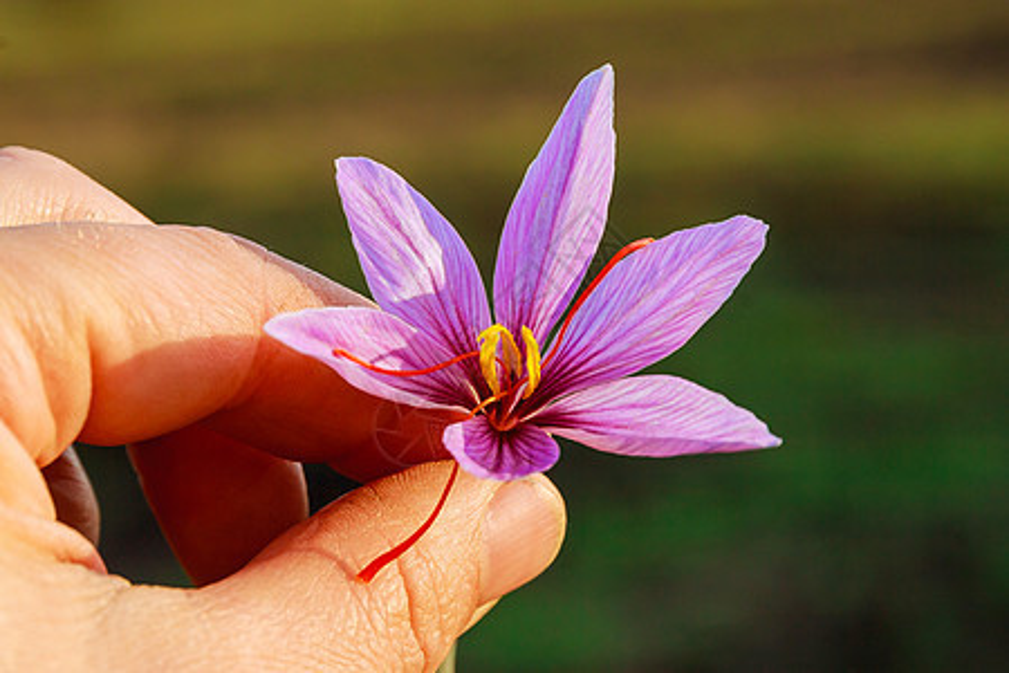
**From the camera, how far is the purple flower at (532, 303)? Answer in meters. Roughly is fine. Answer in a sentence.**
The image puts the purple flower at (532, 303) at a depth of 0.21 m.

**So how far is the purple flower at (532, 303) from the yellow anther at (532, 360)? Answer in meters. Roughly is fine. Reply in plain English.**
Straight-line distance, the purple flower at (532, 303) to the yellow anther at (532, 360): 0.01 m.

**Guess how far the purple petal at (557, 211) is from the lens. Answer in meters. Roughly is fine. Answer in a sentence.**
The z-distance from the camera to the purple petal at (557, 211) is 0.20 m.

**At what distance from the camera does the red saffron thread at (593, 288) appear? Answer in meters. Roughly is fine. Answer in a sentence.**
The estimated depth of the red saffron thread at (593, 288) from the camera is 0.20 m.

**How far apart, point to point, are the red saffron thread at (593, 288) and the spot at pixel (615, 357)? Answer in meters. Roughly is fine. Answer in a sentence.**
A string stretched from the red saffron thread at (593, 288) to the spot at pixel (615, 357) would measure 0.01 m.

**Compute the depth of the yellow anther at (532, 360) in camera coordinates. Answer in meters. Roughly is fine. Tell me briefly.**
The yellow anther at (532, 360) sits 0.20 m from the camera.

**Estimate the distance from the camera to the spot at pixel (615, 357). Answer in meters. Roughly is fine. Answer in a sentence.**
Along the camera's viewing axis, the spot at pixel (615, 357) is 0.20 m out.

